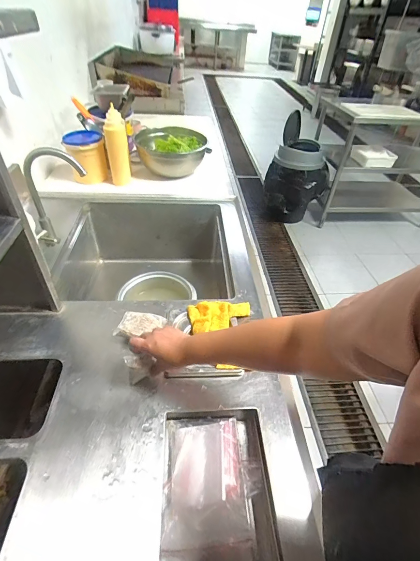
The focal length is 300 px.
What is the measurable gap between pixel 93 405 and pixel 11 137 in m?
0.973

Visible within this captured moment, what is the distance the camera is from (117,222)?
1161 millimetres

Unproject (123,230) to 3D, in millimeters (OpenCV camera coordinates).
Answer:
(-345, -200, 1191)

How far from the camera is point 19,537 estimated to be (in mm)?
416

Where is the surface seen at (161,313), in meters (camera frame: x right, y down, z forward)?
(-0.117, 0.079, 0.723)

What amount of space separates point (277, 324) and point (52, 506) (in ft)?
1.419

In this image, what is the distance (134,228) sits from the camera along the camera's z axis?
119.2 centimetres

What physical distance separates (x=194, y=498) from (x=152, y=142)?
1370 mm

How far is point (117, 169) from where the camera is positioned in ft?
4.312

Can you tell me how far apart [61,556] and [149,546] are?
0.383 ft

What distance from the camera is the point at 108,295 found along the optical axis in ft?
4.462

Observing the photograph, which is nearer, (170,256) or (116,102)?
(170,256)

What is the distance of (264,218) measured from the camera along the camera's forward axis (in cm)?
255.8

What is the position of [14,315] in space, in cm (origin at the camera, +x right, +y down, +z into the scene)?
(-45.7, 8.2, 69.8)

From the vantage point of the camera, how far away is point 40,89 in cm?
134.6

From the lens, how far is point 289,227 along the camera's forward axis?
9.291 feet

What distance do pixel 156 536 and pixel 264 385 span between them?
294mm

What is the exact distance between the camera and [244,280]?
0.824 metres

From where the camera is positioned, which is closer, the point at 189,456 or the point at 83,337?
the point at 189,456

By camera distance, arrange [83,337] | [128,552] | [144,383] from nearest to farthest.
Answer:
[128,552], [144,383], [83,337]

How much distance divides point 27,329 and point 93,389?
22.6cm

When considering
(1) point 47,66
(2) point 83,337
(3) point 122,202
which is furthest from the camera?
(1) point 47,66

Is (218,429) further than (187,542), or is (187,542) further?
(218,429)
